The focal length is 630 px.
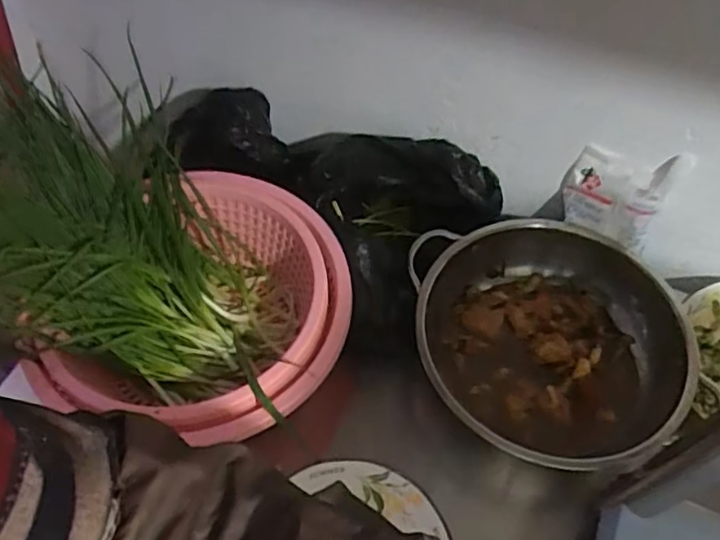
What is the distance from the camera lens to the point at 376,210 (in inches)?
27.59

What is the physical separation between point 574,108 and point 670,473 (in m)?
0.37

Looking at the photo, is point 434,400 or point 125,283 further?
point 434,400

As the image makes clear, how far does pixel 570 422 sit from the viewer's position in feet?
2.04

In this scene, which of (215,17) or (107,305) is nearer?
(107,305)

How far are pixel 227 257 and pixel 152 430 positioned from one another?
1.291ft

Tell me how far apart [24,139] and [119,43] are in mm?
240

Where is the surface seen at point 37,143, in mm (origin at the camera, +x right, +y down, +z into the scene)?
(-289, -112, 577)

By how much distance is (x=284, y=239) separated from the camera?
0.64 meters

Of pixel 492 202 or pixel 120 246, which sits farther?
pixel 492 202

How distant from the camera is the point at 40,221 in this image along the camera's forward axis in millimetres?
554

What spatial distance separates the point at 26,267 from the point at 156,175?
6.71 inches

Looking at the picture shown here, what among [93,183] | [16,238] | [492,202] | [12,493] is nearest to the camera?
[12,493]

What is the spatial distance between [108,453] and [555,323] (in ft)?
1.66

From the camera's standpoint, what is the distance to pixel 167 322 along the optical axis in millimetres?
580

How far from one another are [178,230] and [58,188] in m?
0.13

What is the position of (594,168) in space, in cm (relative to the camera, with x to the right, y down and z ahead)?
(24.1, -10.4, 65.7)

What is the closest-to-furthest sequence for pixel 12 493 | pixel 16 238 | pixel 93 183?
pixel 12 493 → pixel 16 238 → pixel 93 183

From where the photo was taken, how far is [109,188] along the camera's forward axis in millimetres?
627

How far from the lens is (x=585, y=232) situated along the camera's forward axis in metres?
0.68

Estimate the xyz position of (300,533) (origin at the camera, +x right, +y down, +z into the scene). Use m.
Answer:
(-0.027, 0.120, 0.283)

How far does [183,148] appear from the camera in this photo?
0.75 metres

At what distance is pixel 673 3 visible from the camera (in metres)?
0.53
